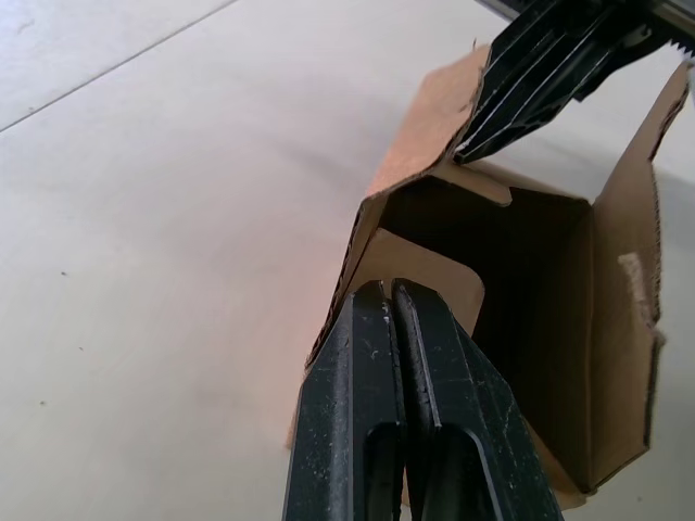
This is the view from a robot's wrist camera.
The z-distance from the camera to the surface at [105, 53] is 9.6 inches.
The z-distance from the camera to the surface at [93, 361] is 5.5 inches.
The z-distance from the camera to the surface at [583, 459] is 3.4 inches.
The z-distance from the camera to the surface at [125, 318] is 6.0 inches.
